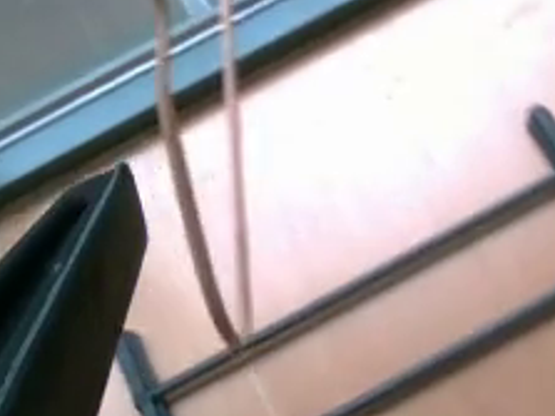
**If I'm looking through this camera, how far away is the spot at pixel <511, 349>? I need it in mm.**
1169 millimeters

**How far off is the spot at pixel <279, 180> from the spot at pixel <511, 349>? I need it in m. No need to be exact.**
0.46 meters

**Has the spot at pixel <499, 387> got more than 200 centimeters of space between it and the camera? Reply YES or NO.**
NO

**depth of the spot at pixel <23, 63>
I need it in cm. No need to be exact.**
133 centimeters

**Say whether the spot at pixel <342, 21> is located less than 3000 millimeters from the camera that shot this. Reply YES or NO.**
YES

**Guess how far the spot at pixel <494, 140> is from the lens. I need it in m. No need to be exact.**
1.29 meters

